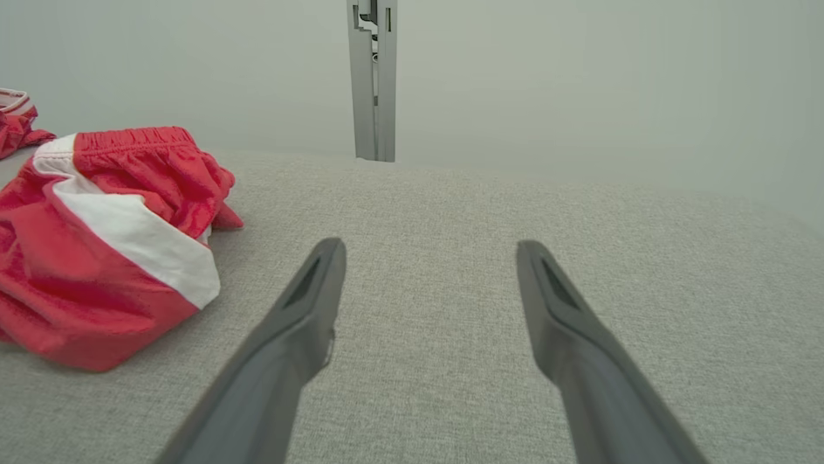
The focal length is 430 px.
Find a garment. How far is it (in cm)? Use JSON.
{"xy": [87, 271], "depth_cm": 21.4}
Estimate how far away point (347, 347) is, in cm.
24.7
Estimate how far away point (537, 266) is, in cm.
9.5
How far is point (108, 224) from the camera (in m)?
0.21
